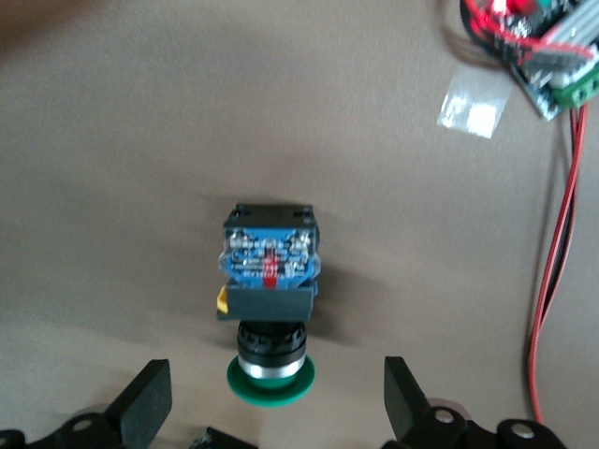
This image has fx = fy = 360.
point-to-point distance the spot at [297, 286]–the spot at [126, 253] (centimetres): 8
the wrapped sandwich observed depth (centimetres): No wrapped sandwich in view.
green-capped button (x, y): [270, 271]
